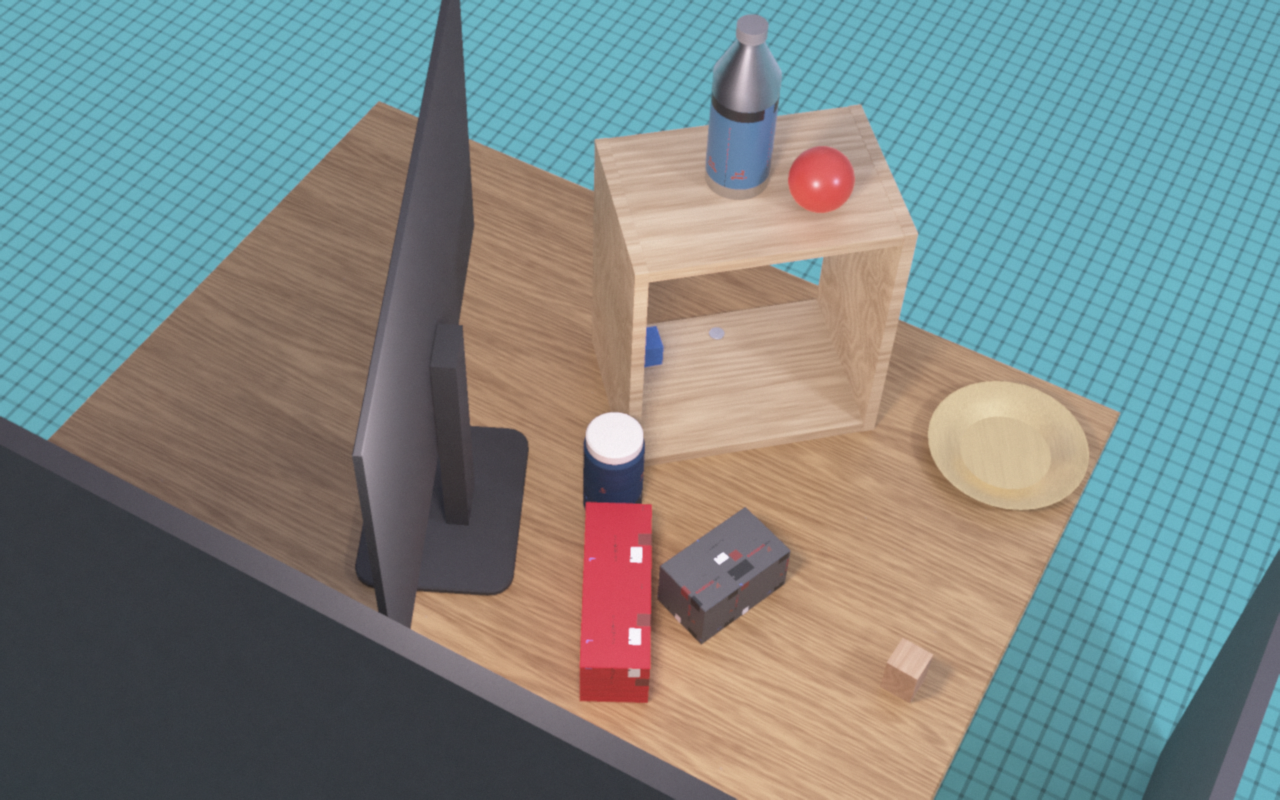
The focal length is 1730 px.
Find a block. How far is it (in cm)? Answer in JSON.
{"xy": [906, 670], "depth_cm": 174.4}
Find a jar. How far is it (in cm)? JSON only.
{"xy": [613, 460], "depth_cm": 180.3}
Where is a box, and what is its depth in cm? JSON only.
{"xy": [616, 603], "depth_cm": 175.7}
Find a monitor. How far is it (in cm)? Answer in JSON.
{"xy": [433, 383], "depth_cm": 169.2}
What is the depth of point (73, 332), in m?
2.905
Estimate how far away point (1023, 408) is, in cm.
200.9
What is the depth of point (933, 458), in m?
1.947
